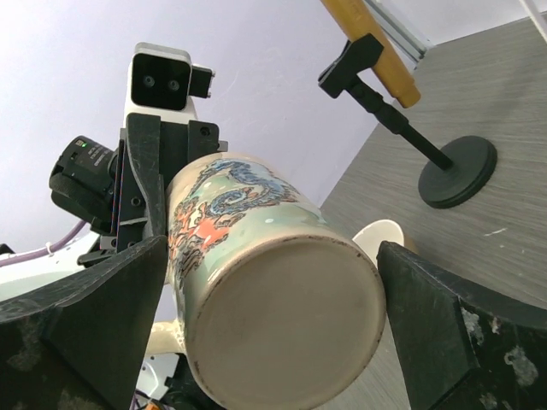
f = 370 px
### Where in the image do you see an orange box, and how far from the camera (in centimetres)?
no orange box in this image

### Between point (367, 219) and the mug seen at (280, 282), what's the distance (centimetres)?
~52.5 centimetres

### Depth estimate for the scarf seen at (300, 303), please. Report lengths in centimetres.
not in the image

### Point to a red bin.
can't see any red bin

